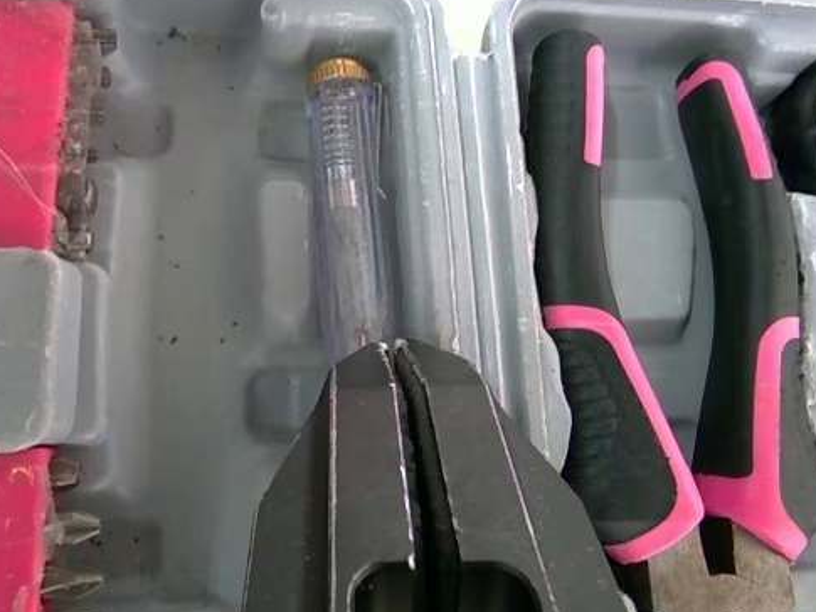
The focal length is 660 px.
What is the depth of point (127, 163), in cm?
11.5
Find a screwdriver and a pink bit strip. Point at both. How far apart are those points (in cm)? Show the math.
Screwdriver: at (340, 106), depth ~ 11.3 cm
Pink bit strip: at (561, 316), depth ~ 11.0 cm
Gap in the image plane ~ 5.2 cm
Depth gap = 11.3 - 11.0 = 0.3 cm
Distance = sqrt(gap in the image plane**2 + depth gap**2) = sqrt(5.2**2 + 0.3**2) = 5.2 cm
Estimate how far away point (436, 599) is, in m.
0.06
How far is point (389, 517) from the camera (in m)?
0.06
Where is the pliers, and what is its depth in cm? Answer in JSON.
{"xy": [707, 580], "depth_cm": 10.3}
